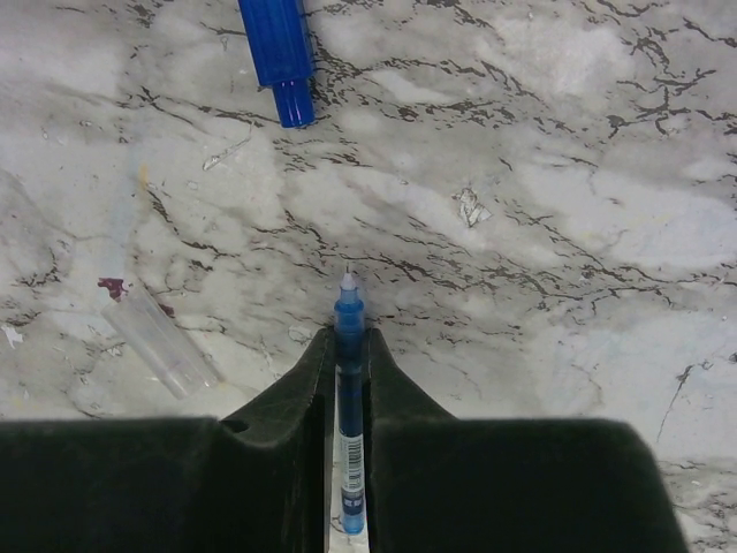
Of pixel (135, 328) and pixel (289, 119), the shallower in depth is pixel (289, 119).
Pixel (320, 229) is at a depth of 134 mm.
Pixel (650, 441) lies at roughly 169 mm from the camera.
The z-distance from the camera to pixel (519, 287) is 140 mm.
